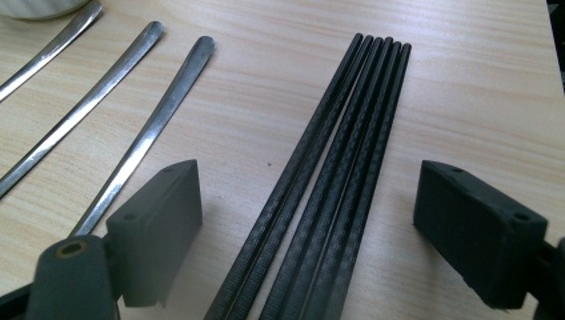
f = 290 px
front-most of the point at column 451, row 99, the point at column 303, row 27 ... the point at column 451, row 99
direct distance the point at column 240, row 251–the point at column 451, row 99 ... 0.113 meters
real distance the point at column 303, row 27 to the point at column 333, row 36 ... 0.018 meters
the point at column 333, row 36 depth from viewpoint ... 0.152 meters
